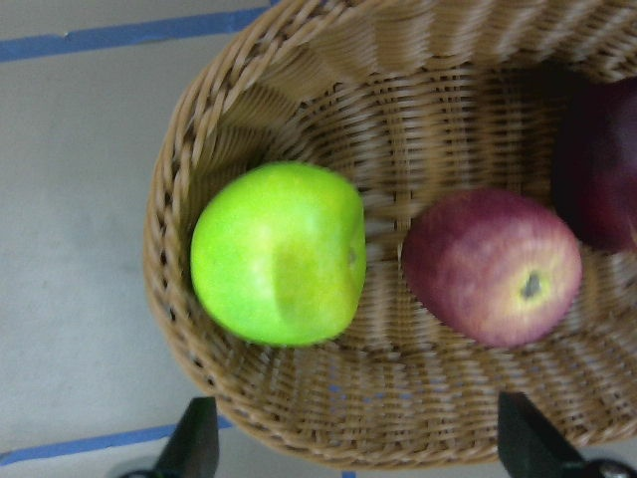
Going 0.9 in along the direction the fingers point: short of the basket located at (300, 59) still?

Yes.

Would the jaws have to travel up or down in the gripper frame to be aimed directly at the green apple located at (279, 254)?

For pointing at the green apple located at (279, 254), the required vertical shift in the gripper frame is up.

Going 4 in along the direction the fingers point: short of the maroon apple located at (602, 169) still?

No.

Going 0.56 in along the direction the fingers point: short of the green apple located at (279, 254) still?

Yes.

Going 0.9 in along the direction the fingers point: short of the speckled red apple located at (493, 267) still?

Yes.

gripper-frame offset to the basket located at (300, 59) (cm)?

The TCP reaches the basket located at (300, 59) after a tool-frame translation of 2.0 cm left, 12.8 cm up and 4.8 cm forward.

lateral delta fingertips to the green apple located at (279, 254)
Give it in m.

I'd say 0.029 m left.

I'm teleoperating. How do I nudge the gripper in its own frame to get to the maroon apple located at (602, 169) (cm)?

It's 11.5 cm right, 8.3 cm up and 5.8 cm forward.

